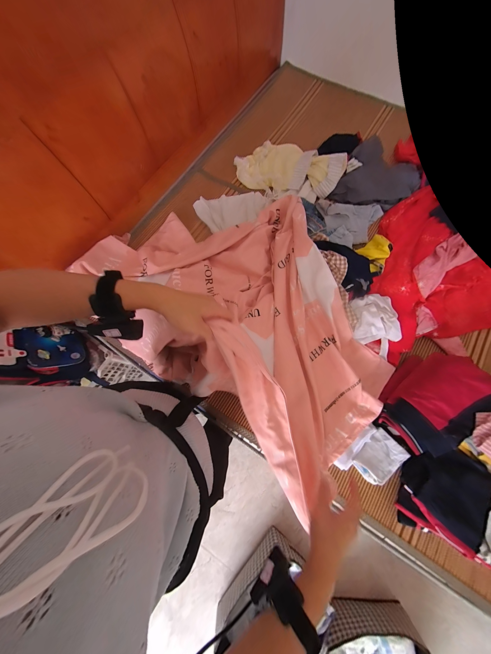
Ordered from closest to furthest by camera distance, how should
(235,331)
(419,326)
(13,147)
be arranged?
(235,331), (13,147), (419,326)

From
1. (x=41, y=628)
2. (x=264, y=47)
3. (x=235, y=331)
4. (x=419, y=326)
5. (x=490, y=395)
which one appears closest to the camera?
(x=41, y=628)

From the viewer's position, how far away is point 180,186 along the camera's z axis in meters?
1.00

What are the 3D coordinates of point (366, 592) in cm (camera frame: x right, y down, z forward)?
(56.7, 124.7, 98.8)

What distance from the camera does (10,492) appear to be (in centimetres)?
14.1

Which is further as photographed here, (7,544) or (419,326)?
(419,326)

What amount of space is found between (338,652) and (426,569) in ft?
2.21

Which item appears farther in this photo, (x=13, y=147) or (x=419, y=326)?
(x=419, y=326)

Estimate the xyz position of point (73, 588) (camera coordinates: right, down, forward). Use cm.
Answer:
(-10.8, 16.4, 13.2)

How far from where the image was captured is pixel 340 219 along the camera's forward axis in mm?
871

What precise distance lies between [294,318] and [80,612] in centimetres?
70.8

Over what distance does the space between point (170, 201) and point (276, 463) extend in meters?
1.12

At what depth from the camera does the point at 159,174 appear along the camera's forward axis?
899 mm

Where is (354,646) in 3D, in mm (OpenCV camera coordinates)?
(447, 1306, 862)

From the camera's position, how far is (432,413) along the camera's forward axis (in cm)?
59.4

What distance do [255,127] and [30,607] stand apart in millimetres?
1478

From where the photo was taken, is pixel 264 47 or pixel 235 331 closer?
pixel 235 331

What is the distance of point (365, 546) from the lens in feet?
3.52

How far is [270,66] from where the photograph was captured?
3.612ft

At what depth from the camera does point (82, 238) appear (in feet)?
2.48

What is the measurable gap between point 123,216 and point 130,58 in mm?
462

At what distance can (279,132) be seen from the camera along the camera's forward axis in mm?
1058

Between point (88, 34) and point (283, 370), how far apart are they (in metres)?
1.06
